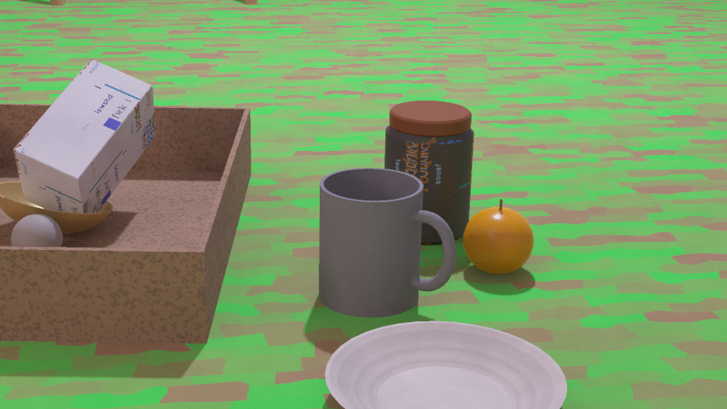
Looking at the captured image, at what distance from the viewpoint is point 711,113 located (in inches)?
57.99

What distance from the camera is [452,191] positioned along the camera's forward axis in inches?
38.92

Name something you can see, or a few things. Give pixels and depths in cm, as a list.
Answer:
- mug (376, 243): 84.0 cm
- jar (434, 158): 97.2 cm
- ball (36, 232): 91.9 cm
- box (86, 140): 96.2 cm

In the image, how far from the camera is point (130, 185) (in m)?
1.14

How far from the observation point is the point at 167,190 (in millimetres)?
1125

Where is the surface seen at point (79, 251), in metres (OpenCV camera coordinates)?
(-0.207, 0.034, 0.788)

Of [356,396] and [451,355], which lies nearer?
[356,396]

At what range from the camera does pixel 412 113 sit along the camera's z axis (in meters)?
0.99

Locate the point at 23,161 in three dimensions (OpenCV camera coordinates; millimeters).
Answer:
(-302, -38, 955)

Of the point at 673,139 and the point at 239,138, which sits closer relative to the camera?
the point at 239,138

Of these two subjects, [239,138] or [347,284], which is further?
[239,138]

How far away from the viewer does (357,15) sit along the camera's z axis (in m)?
2.10

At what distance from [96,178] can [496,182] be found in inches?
17.29

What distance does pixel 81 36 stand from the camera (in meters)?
1.85

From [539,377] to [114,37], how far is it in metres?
1.30

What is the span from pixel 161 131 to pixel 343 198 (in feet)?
1.30

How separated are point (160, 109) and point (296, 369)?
0.47 meters

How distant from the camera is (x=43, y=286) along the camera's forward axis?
79.7 cm
